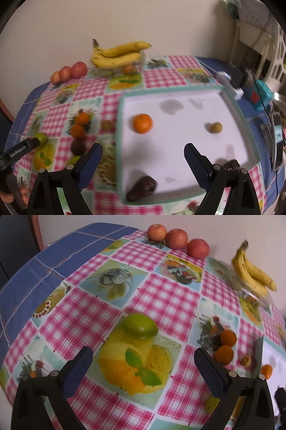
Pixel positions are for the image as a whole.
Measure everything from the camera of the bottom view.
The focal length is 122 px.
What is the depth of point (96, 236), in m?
0.381
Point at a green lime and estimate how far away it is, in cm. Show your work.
Position in the image: (139, 326)
Endpoints: (127, 315), (151, 337)
Apparent size = √((151 − 127)² + (337 − 315)²) = 33 px
Real size ≈ 4.8 cm
Distance = focal length × real size / apparent size = 122 × 4.8 / 33 = 17.7 cm
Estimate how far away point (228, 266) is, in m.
0.374
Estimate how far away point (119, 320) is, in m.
0.205
